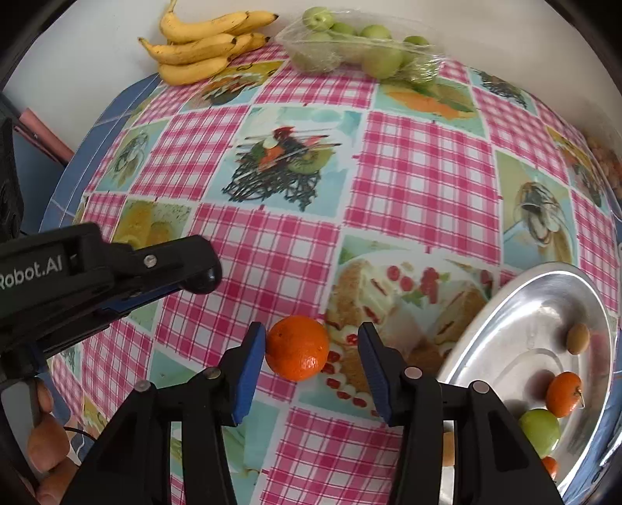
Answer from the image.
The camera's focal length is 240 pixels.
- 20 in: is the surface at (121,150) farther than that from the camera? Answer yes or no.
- No
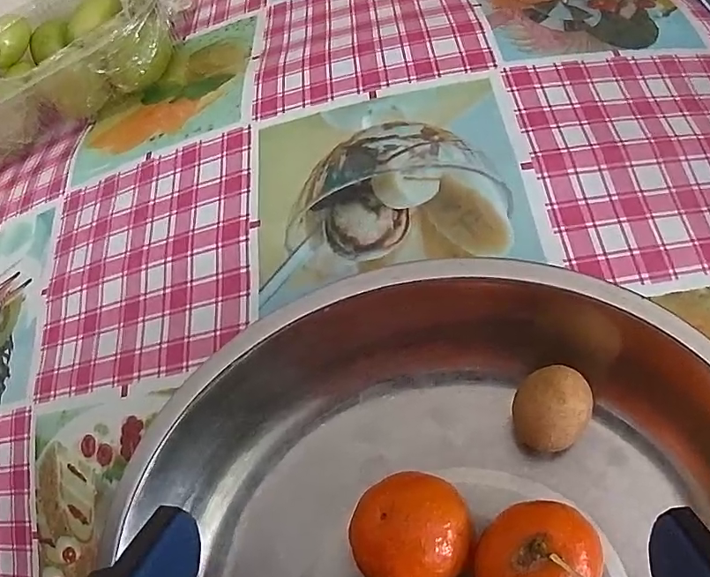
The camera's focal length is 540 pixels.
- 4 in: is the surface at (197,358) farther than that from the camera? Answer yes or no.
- Yes
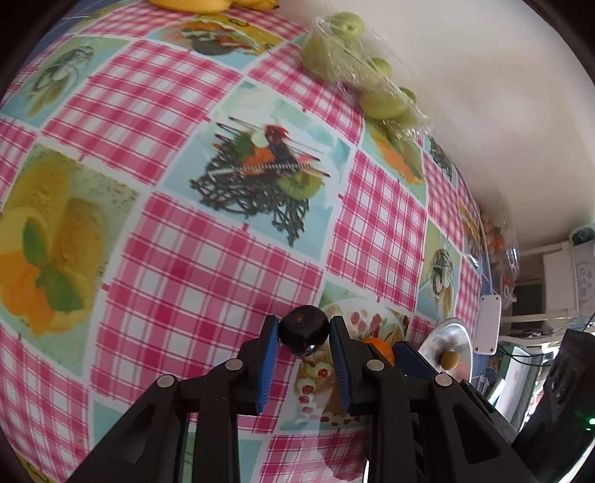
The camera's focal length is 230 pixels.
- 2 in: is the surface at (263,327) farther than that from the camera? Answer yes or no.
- Yes
